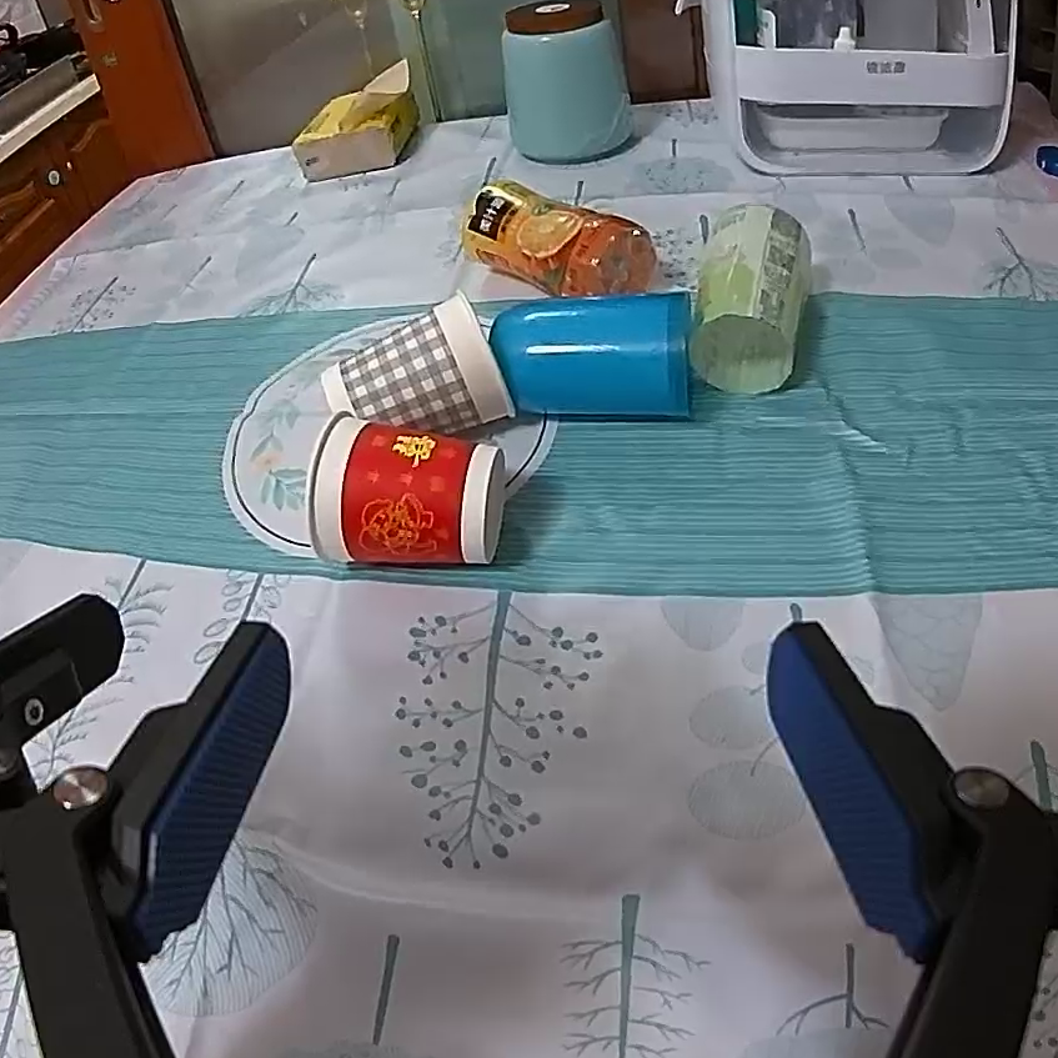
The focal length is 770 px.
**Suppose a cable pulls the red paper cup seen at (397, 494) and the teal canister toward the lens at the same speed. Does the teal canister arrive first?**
no

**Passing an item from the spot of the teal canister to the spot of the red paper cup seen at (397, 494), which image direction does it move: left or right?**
left

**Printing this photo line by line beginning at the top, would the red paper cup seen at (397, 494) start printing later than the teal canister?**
yes

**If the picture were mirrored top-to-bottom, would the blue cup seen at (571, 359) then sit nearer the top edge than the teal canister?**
yes

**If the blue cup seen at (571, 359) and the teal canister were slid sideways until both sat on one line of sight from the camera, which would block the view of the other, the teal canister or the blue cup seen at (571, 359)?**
the blue cup

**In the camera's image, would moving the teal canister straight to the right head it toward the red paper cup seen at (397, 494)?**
no

